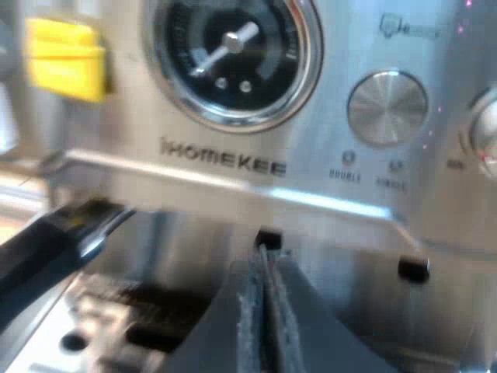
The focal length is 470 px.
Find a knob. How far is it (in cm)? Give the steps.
Position in the image: (387, 107)
Edge pixels: (347, 109), (427, 109)
Span in the image = 427 - 347 = 80 px
True span ~ 2.2 cm
Distance = focal length * true span / span in the image = 470 * 2.2 / 80 = 12.9 cm
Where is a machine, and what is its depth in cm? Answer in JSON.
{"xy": [233, 167], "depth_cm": 15.4}
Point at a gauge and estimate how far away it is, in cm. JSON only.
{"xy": [233, 47], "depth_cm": 13.3}
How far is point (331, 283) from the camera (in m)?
0.317
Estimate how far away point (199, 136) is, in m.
0.150
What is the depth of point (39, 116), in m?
0.158
